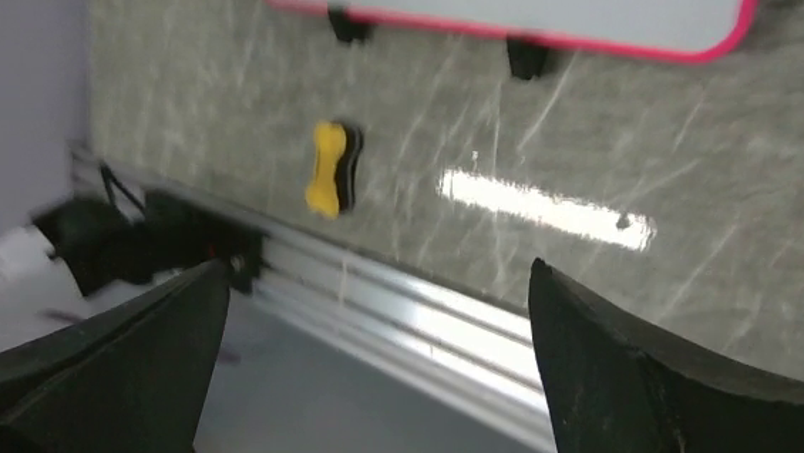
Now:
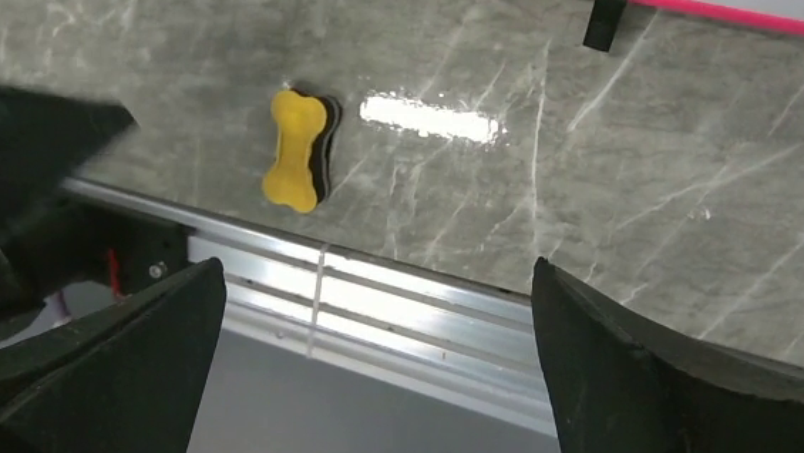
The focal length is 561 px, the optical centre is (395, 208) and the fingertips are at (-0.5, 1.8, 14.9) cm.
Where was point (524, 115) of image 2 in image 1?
[485, 139]
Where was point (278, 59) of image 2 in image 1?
[325, 103]
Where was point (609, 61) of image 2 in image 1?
[544, 94]
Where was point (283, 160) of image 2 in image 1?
[319, 175]
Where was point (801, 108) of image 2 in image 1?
[697, 128]
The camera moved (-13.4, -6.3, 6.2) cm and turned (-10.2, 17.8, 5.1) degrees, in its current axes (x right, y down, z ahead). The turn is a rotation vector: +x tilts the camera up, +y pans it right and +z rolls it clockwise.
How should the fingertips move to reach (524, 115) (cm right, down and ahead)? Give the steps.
Same point in image 1: (485, 139)
Lens distortion: small
Without the rotation = (485, 139) rotated by (10.2, -17.8, -5.1) degrees = (298, 33)
Parallax in x = 298 - 524 = -226 px
Pixels from centre = 298 - 395 = -97 px
Depth = (focal length · move right - pixels from centre · move ahead) / parallax = (561 · (-13.4) - (-97) · 6.2) / (-226) = (-7517.4 - (-601.4)) / (-226) = -6916 / (-226) = 30.6 cm
Right of the camera = (x - centre x) · depth / focal length = (524 - 395) · 30.6 / 561 = 7.0 cm
Down from the camera = (y - centre y) · depth / focal length = (115 - 208) · 30.6 / 561 = -5.1 cm
From the fingertips = (right, down, depth) - fingertips = (7.0, -5.1, 30.6) - (-0.5, 1.8, 14.9) = (7.5, -6.9, 15.7) cm
If I closed now, would that point be between the fingertips? no
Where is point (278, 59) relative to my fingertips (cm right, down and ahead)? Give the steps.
Same point in image 1: (325, 103)
Lens distortion: small
Without the rotation = (325, 103) rotated by (10.2, -17.8, -5.1) degrees = (109, -6)
Parallax in x = 109 - 278 = -169 px
Pixels from centre = 109 - 395 = -286 px
Depth = (focal length · move right - pixels from centre · move ahead) / parallax = (561 · (-13.4) - (-286) · 6.2) / (-169) = (-7517.4 - (-1773.2)) / (-169) = -5744.2 / (-169) = 34.0 cm
Right of the camera = (x - centre x) · depth / focal length = (278 - 395) · 34.0 / 561 = -7.1 cm
Down from the camera = (y - centre y) · depth / focal length = (59 - 208) · 34.0 / 561 = -9.0 cm
From the fingertips = (right, down, depth) - fingertips = (-7.1, -9.0, 34.0) - (-0.5, 1.8, 14.9) = (-6.6, -10.8, 19.1) cm
If I closed now, would that point be between the fingertips? no
